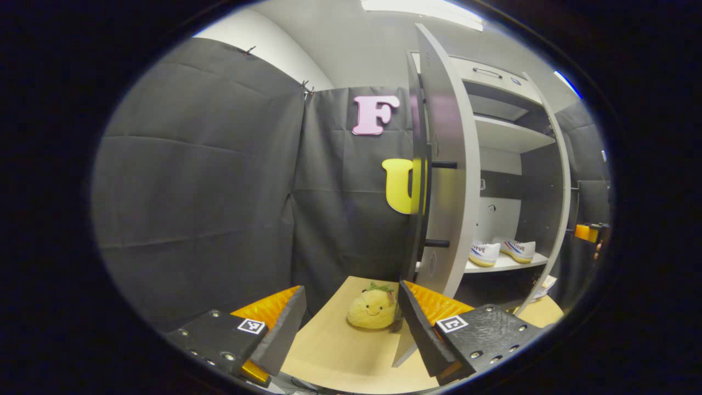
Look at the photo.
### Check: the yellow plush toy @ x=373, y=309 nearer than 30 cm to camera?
Nope.

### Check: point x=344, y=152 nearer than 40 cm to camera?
Nope.

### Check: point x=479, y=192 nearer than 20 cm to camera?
Yep.

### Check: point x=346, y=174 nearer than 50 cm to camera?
Nope.

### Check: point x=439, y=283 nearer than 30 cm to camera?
Yep.

